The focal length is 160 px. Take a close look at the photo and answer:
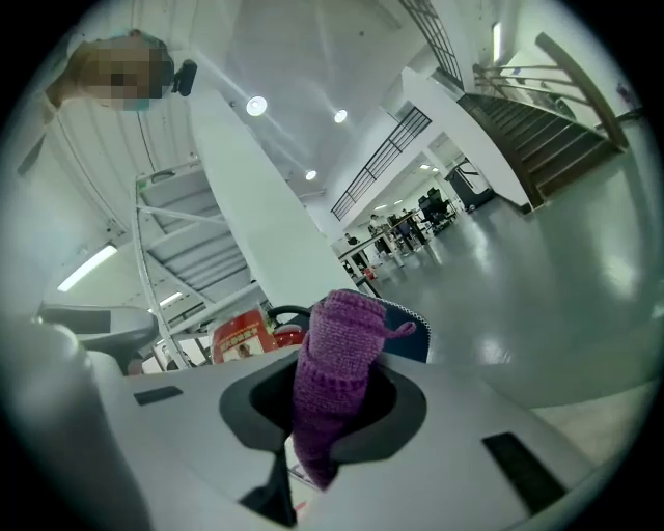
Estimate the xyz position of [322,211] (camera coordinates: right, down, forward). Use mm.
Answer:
(-356, -2588, 6907)

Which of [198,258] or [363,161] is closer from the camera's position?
[198,258]

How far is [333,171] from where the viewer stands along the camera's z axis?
591.6 centimetres

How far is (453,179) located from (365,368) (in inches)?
164.89

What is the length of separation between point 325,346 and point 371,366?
1.12 inches

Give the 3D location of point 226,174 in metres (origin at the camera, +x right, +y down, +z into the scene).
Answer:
(-0.385, -0.349, 0.476)

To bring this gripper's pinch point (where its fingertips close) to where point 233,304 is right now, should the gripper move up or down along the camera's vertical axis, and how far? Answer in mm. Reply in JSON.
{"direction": "down", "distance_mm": 107}

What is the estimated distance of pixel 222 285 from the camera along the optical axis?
1460mm

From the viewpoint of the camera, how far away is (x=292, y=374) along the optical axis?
7.6 cm

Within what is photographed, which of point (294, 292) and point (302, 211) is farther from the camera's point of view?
point (302, 211)

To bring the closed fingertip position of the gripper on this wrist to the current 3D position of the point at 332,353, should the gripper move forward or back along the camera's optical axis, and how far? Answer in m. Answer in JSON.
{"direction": "back", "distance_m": 0.037}

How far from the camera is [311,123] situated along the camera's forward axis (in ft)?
12.340

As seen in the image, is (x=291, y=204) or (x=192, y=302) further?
(x=192, y=302)

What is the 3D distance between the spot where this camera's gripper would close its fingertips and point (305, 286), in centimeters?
36.8

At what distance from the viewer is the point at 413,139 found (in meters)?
3.586

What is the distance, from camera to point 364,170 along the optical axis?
5171 mm

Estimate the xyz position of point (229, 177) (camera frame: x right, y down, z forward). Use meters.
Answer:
(-0.370, -0.333, 0.477)

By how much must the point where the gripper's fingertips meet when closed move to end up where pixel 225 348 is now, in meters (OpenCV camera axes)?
(-0.118, 0.044, 0.050)

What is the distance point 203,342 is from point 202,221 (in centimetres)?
480.3

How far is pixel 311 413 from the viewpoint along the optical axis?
6.3cm

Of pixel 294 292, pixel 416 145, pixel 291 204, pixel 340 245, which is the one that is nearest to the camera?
pixel 294 292

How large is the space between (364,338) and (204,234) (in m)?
0.961

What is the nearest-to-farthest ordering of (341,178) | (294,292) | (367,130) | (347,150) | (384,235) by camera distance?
(294,292)
(384,235)
(367,130)
(347,150)
(341,178)

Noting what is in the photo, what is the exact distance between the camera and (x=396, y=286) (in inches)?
77.19

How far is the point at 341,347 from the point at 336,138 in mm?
6599

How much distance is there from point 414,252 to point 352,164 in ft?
14.551

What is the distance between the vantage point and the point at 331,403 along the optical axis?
6.2cm
